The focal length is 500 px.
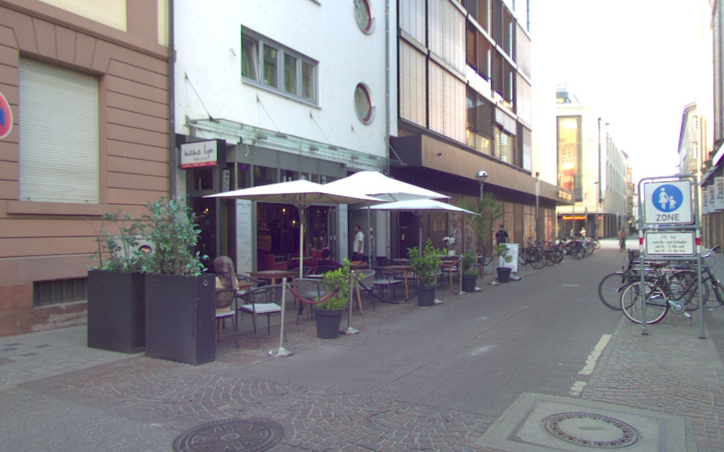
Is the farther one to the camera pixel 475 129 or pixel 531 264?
pixel 475 129

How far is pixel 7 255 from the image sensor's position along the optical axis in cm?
750

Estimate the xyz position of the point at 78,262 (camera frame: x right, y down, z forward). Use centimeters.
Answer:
(-453, 56, 830)

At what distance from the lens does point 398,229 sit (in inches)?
690

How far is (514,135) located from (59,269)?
1074 inches

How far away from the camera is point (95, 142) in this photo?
8.82 m

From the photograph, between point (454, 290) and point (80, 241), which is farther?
point (454, 290)

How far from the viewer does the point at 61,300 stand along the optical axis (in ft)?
27.1

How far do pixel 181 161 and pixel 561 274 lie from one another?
1382 cm

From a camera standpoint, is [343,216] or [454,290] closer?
[454,290]

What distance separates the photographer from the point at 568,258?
28.5m

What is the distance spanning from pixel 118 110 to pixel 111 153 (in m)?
0.76

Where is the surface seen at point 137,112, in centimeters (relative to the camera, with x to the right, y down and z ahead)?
(-401, -199, 927)

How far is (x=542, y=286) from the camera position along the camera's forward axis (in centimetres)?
1440

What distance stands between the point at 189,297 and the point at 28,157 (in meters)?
4.15

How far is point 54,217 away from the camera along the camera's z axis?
26.3 ft

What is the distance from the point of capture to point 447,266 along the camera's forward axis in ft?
37.3

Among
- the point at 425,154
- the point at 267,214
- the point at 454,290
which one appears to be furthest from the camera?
the point at 267,214

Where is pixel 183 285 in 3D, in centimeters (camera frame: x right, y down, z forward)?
(-204, 66, 590)

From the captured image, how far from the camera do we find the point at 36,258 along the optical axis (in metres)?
7.78

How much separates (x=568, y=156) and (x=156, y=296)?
68174 mm

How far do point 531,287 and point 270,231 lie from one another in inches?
399

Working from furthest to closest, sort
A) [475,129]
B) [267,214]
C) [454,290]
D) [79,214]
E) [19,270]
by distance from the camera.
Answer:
[475,129], [267,214], [454,290], [79,214], [19,270]
